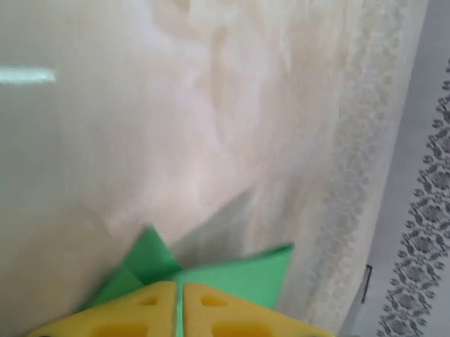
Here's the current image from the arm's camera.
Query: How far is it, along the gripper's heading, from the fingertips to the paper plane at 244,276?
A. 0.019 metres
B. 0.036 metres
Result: B
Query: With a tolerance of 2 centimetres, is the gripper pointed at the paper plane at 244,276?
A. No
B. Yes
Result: A
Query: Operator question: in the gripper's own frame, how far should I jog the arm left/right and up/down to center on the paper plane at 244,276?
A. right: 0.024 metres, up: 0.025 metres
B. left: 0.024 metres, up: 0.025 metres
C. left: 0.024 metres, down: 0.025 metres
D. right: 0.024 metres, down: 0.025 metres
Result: D
